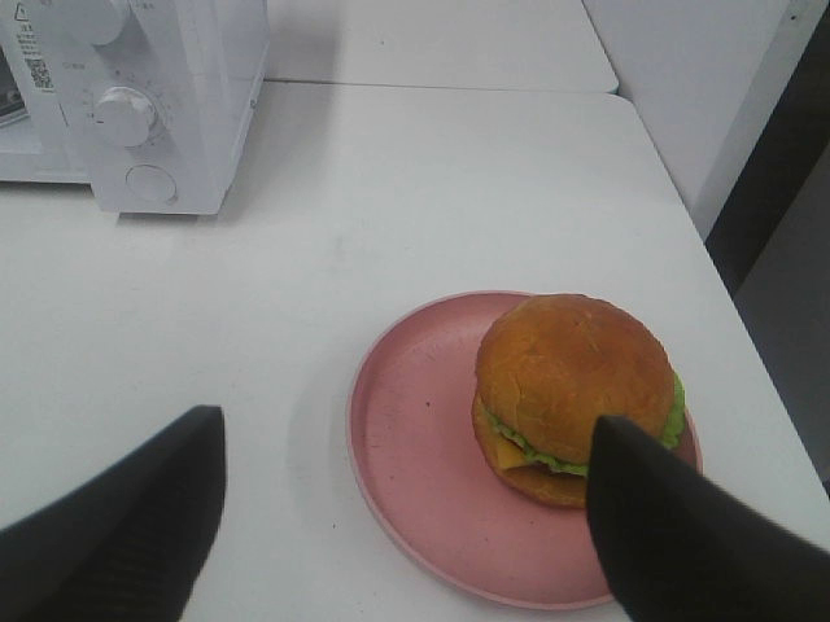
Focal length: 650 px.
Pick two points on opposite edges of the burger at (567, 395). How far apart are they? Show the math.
Real size ≈ 11.1 cm
Edges: (482, 449), (657, 339)
Apparent size = √((657 - 482)² + (449 - 339)²) = 207 px
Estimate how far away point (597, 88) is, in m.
0.70
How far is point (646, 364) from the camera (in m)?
0.30
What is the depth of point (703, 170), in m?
0.55
